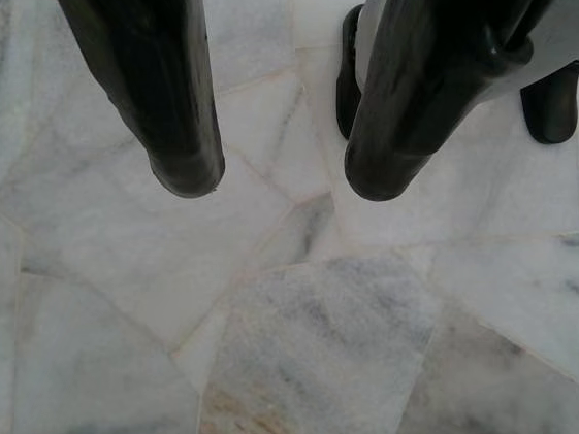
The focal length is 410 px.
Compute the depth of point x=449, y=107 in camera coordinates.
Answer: 6.4 cm
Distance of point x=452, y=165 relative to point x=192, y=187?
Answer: 58.6 cm
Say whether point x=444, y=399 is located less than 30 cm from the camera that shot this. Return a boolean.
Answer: false
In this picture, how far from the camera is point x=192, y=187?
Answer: 9.3 cm
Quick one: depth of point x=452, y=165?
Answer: 61.1 cm
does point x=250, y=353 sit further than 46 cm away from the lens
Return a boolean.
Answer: true
